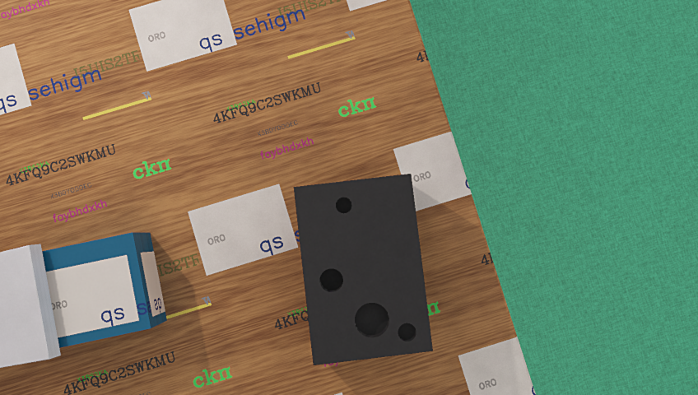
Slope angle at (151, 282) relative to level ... 90 deg
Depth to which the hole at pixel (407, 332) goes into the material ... 0.8 cm
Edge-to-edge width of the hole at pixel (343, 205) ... 1.3 cm
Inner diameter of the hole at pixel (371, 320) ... 2.6 cm
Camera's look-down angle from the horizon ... 86 deg
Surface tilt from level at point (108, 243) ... 0 deg
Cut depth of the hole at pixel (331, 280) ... 1.5 cm
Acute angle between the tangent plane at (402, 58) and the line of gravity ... 90 deg
